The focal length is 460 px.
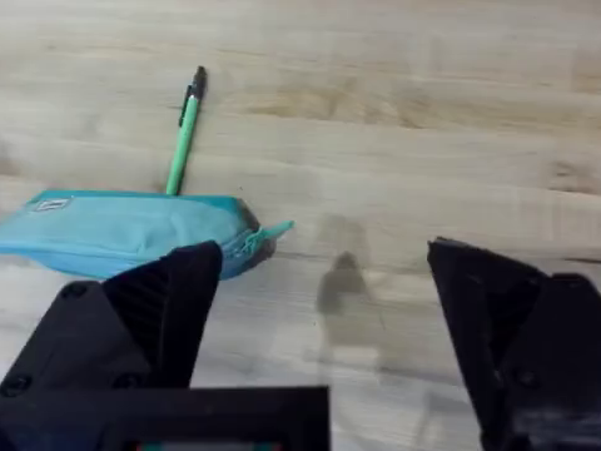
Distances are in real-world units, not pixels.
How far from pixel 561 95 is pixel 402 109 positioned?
0.464ft

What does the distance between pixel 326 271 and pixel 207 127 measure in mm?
188

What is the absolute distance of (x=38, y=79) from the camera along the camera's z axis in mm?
509

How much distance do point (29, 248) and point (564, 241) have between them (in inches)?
17.57

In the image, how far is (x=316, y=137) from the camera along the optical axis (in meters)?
0.44

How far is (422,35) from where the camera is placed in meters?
0.43

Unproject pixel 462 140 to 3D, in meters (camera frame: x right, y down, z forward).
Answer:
(0.149, -0.078, 0.412)

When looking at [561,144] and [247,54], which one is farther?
[247,54]

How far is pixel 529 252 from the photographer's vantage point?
1.283ft

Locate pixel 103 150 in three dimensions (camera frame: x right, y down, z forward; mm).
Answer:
(-204, -77, 483)

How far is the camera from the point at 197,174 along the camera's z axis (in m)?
0.46

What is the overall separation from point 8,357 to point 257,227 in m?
0.29

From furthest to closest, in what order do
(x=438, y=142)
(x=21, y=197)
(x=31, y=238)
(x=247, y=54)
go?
(x=21, y=197), (x=247, y=54), (x=438, y=142), (x=31, y=238)

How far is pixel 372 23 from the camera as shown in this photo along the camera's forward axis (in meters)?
0.44

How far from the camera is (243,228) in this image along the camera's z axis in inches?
15.28

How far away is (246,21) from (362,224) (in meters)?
0.24

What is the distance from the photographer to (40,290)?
1.573 feet

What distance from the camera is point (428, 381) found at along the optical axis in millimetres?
396

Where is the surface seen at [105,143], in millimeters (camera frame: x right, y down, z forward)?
(-201, -85, 484)

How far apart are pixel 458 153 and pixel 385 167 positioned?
6.8 cm

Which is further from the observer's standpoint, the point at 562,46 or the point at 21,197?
the point at 21,197

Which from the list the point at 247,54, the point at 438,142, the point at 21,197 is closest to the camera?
the point at 438,142

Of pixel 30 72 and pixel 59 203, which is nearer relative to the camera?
pixel 59 203
